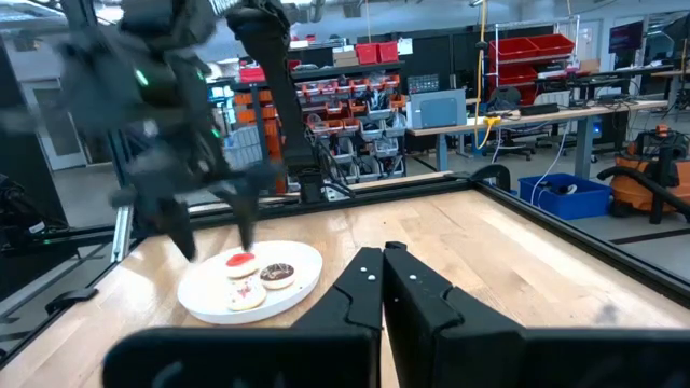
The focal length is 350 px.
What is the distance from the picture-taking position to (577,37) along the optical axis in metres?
3.570

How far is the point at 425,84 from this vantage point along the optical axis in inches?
136.28

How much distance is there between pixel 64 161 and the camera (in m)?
3.996

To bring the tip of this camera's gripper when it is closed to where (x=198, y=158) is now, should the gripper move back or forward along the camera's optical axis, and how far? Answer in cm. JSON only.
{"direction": "forward", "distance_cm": 21.2}

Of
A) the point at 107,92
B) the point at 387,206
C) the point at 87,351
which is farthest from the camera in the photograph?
the point at 387,206

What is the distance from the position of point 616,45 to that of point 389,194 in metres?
4.369

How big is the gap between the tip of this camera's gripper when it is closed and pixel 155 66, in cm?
28.5

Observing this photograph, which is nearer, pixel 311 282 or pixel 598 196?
pixel 311 282

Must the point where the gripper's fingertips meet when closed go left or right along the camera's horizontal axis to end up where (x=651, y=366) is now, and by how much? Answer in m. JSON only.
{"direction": "right", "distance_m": 0.021}

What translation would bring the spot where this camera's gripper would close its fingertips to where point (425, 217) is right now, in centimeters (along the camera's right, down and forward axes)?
(13.8, 2.3, 54.4)

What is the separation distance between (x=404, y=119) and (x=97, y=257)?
2.344 metres

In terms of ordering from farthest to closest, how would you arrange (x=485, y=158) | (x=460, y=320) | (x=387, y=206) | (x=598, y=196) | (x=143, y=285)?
1. (x=485, y=158)
2. (x=598, y=196)
3. (x=387, y=206)
4. (x=143, y=285)
5. (x=460, y=320)

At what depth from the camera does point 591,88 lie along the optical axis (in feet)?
9.429

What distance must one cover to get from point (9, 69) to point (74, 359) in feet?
8.607

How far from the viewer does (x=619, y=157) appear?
2.120 meters

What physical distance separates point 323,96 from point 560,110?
1501 millimetres

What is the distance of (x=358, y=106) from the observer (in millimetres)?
2062

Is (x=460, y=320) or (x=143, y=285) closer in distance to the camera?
(x=460, y=320)

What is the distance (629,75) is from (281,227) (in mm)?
3599

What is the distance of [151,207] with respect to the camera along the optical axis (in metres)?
0.360

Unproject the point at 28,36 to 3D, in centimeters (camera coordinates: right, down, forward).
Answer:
(-331.2, -165.6, 360.9)

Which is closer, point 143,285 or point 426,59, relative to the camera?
point 143,285

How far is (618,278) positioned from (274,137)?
6.833ft

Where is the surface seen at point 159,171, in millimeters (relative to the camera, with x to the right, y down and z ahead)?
(-159, -20, 295)

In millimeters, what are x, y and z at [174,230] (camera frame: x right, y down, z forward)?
(-186, 38, 375)

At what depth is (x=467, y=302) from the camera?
0.222ft

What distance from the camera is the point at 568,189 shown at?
225.0 cm
